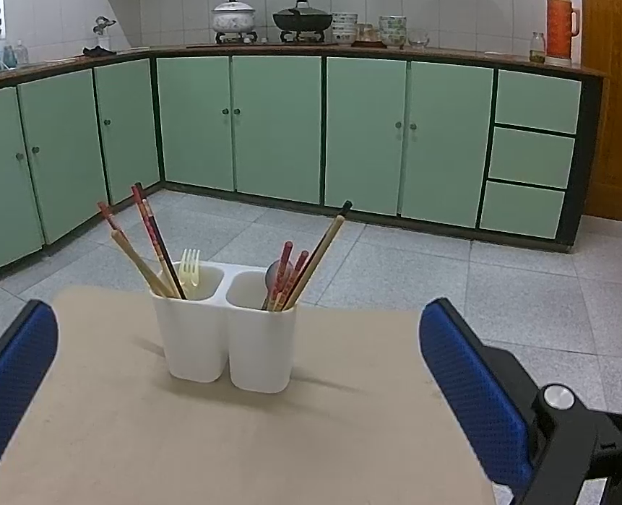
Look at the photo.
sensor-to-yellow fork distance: 18.9in.
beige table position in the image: (231, 490)
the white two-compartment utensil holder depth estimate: 17.9in.
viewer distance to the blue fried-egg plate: Not in frame.
